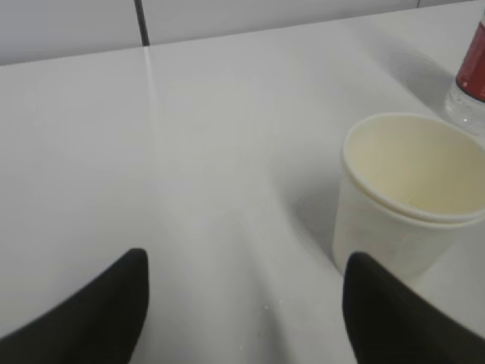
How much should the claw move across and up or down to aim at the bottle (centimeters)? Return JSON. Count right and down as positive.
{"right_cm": 18.2, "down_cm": -1.5}
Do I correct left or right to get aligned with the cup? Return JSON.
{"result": "right"}
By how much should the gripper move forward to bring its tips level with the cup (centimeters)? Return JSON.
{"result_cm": 4.4}
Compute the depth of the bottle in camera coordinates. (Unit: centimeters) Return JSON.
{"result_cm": 31.4}
